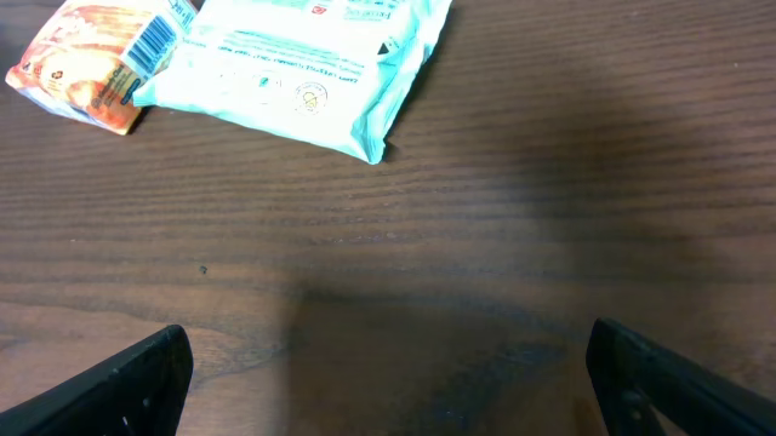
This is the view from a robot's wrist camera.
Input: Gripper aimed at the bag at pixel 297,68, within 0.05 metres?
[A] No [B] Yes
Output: A
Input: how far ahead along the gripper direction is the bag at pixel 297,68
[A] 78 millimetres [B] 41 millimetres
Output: A
